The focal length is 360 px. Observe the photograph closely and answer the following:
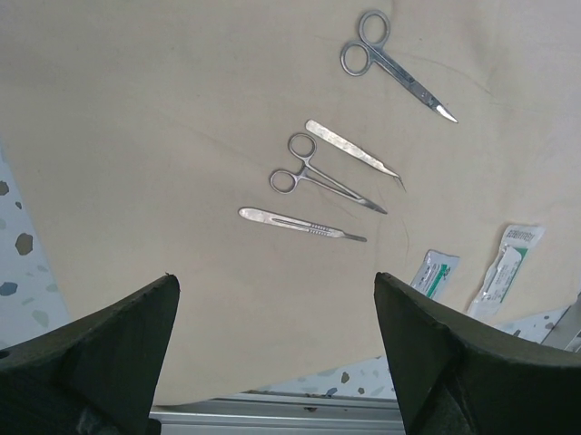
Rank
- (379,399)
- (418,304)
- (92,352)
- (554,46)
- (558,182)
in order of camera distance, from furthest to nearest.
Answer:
(379,399), (558,182), (554,46), (418,304), (92,352)

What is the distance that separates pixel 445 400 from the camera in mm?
84

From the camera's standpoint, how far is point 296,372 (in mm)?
415

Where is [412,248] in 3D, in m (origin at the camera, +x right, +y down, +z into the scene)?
(0.128, 0.031, 0.389)

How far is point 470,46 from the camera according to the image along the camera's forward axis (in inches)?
12.46

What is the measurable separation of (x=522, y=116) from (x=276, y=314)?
327mm

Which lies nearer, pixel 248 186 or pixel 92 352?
pixel 92 352

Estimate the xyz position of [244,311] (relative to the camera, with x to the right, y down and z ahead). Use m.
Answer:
(-0.053, 0.094, 0.364)

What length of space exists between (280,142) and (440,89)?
15.9 cm

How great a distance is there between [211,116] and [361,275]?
224mm

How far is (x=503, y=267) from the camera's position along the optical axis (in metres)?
0.431

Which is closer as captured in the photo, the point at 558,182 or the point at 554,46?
the point at 554,46

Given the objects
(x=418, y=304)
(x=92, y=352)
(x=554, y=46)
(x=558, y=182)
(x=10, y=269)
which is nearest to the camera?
(x=92, y=352)

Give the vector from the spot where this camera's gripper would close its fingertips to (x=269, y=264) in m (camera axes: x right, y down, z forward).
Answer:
(-0.019, 0.019, 0.202)

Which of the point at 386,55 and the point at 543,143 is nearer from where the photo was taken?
the point at 386,55

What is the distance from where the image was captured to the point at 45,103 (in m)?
0.253

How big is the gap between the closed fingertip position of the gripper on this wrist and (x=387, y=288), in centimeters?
4.5

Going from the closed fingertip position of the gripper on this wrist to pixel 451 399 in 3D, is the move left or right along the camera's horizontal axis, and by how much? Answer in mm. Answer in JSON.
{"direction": "right", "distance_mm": 44}

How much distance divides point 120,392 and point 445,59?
34.4 centimetres

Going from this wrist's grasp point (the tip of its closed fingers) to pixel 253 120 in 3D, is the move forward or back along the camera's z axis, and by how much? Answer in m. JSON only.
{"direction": "forward", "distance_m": 0.147}

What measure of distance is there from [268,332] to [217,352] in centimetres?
5.7

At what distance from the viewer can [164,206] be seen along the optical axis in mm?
303

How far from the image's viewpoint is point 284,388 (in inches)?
16.72

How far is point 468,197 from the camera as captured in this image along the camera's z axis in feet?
1.252

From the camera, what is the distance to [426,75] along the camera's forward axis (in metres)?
0.317

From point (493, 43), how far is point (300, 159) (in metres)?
0.207

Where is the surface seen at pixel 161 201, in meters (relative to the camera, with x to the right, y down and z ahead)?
(-0.115, -0.016, 0.301)
